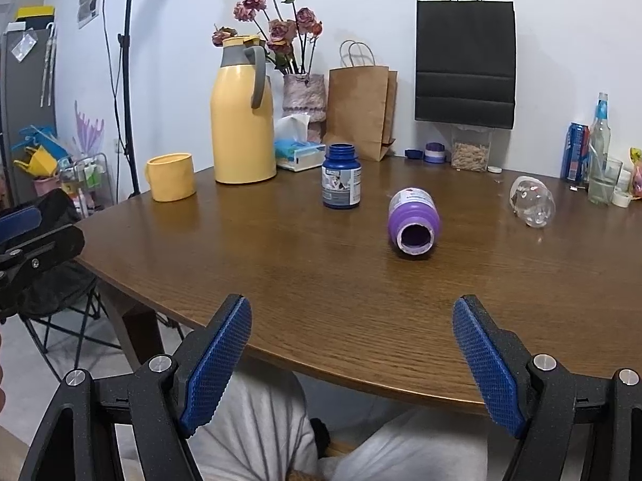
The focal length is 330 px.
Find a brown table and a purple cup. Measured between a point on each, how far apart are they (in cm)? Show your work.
Brown table: at (357, 300), depth ≈ 30.5 cm
Purple cup: at (413, 222), depth ≈ 35.7 cm
Offset across the image ≈ 9.5 cm
Depth offset = 35.7 - 30.5 = 5.2 cm
Distance = √(offset across the image² + depth offset²) = √(9.5² + 5.2²) = 10.8 cm
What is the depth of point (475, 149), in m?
0.79
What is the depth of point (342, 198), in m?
0.52
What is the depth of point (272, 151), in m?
0.68
